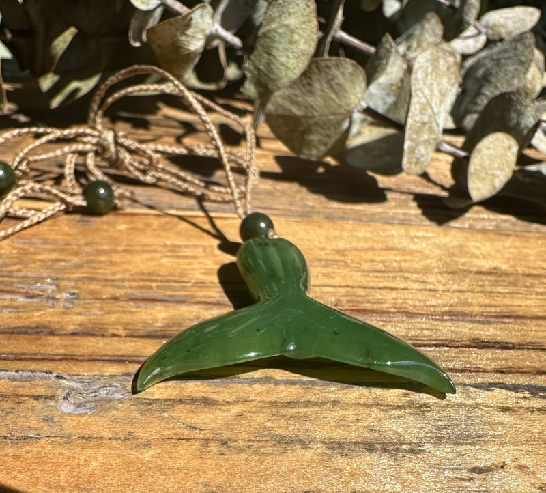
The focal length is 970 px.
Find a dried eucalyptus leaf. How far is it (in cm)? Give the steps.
Position in the image: (429, 105)
Edge pixels: (413, 173), (441, 49)
Size in the image = √((441 - 413)² + (173 - 49)²) = 127 px
Real size ≈ 2.4 cm
Depth = focal length · real size / size in the image = 970 · 2.4 / 127 = 18.3 cm
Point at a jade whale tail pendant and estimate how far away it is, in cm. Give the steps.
Position in the image: (283, 322)
Edge pixels: (168, 341), (450, 379)
Size in the image = √((450 - 168)² + (379 - 341)²) = 285 px
Real size ≈ 4.1 cm
Depth = focal length · real size / size in the image = 970 · 4.1 / 285 = 14.0 cm
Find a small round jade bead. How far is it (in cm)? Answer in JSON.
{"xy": [99, 197], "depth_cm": 17.3}
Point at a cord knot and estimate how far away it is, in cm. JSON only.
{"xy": [108, 145], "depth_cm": 18.3}
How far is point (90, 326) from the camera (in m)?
0.148
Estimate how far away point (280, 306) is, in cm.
14.6
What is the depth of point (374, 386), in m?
0.140
